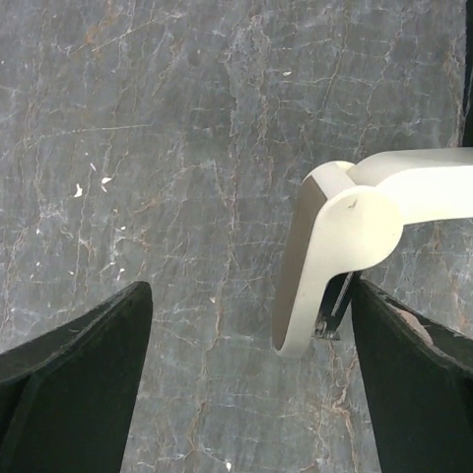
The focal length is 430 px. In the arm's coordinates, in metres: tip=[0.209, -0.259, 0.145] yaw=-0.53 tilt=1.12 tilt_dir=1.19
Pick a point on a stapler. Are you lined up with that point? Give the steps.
Stapler: pixel (343, 236)
Where the gripper would land, going straight down: (309, 308)
Error right in the image ≈ 0.035 m
Error up in the image ≈ 0.011 m
Image right, in the arm's axes = (cos(yaw), sin(yaw)) = (cos(-0.53), sin(-0.53)) = (0.863, -0.506)
Image up, in the arm's axes = (-sin(yaw), cos(yaw)) = (0.506, 0.863)
Move = error right · image right + error up · image up = 0.035 · (0.863, -0.506) + 0.011 · (0.506, 0.863) = (0.036, -0.008) m
Target = tip + move = (0.209, -0.259) + (0.036, -0.008) = (0.245, -0.267) m
Length of the move = √(0.036² + (-0.008)²) = 0.037 m
Lined up (within 0.02 m)? 0.037 ≥ 0.02, so no
